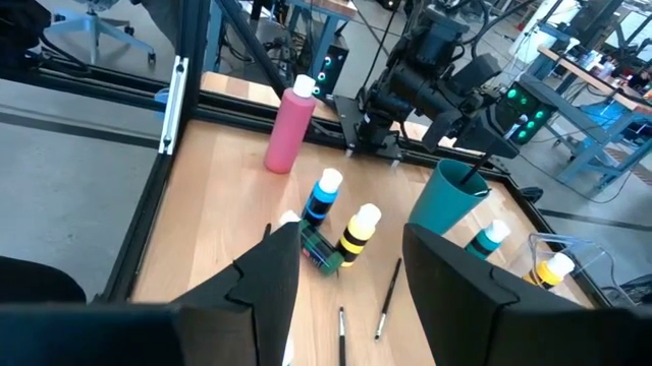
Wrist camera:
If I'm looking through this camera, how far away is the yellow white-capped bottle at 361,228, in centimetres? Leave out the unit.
40.8
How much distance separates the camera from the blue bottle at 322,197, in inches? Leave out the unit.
17.3
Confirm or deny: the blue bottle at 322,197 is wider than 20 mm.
Yep.
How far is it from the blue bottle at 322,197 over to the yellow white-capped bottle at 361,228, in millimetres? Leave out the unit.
68
